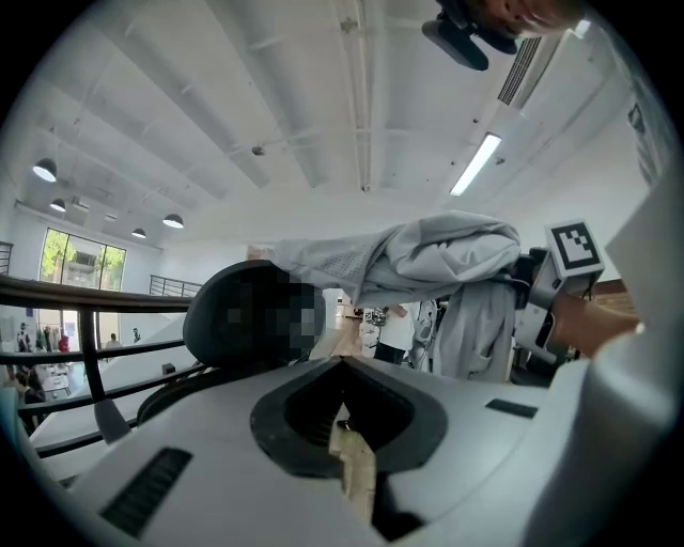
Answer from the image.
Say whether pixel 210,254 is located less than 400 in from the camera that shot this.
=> yes
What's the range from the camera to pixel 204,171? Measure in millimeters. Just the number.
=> 2706
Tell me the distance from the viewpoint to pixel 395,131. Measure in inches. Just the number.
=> 69.2
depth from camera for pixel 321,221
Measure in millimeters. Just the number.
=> 3369
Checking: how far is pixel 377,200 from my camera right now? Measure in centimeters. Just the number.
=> 321.1
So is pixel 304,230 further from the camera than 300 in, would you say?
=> no
